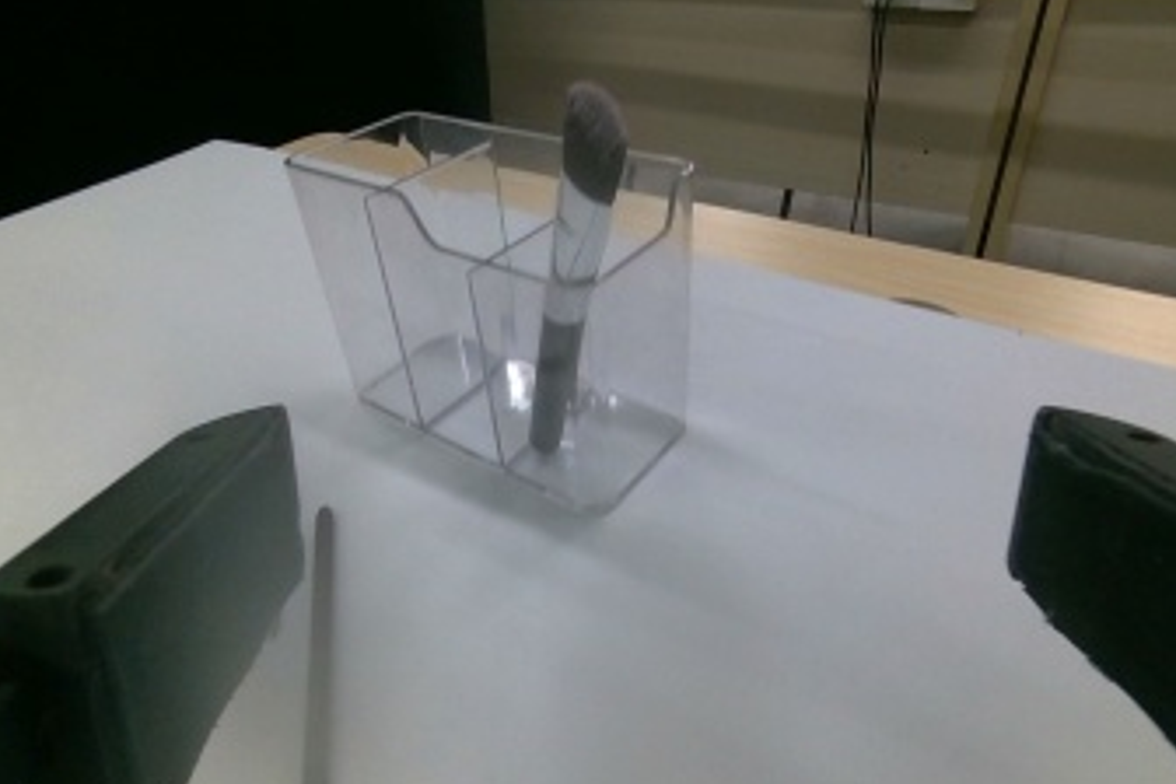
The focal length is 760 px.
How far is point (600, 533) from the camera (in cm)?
24.4
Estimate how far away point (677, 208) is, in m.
0.224
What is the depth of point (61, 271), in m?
0.432
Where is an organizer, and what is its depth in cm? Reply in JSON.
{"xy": [383, 190], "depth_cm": 22.7}
